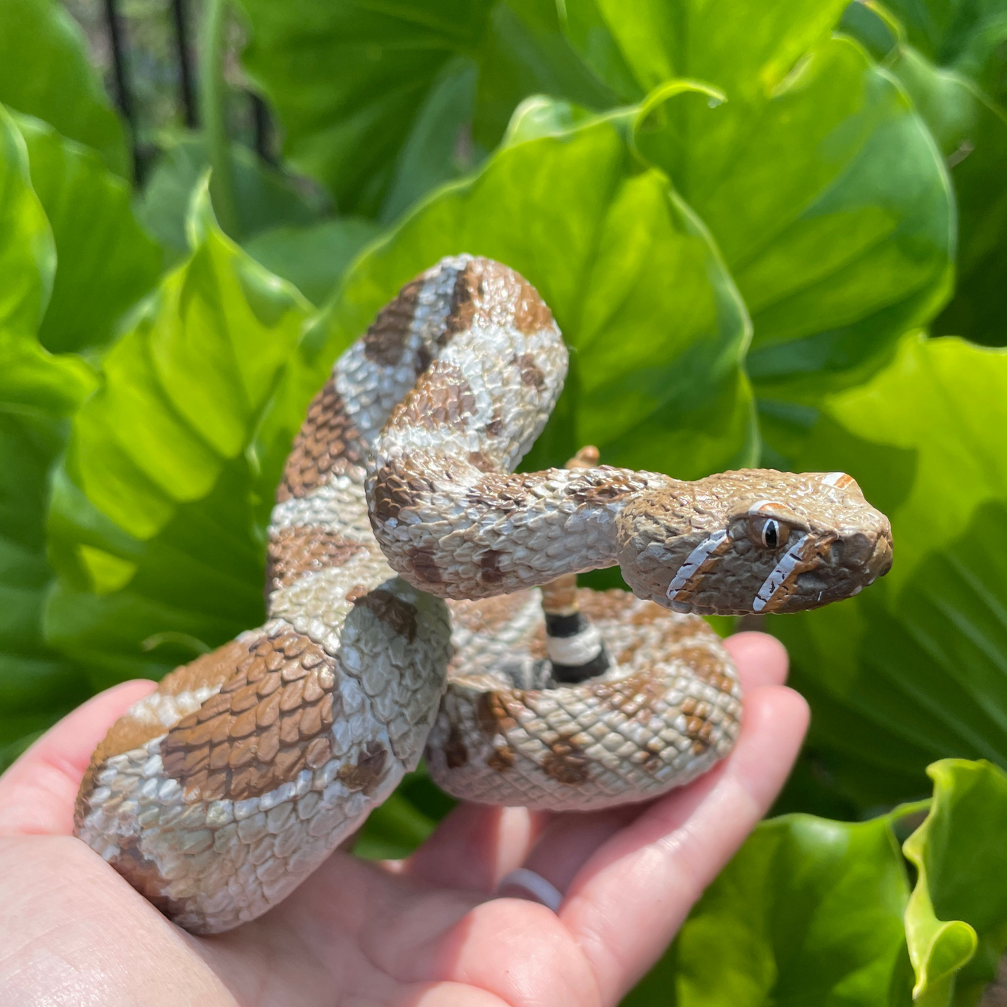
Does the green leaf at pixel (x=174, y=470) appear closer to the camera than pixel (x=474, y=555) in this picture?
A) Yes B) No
B)
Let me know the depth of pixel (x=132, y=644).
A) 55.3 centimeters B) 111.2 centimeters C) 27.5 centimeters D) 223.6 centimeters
A)
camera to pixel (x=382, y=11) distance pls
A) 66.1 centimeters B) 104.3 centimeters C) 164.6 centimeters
A)
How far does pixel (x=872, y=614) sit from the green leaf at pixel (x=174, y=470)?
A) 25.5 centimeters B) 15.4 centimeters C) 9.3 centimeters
A)
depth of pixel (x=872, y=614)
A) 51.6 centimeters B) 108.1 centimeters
A)
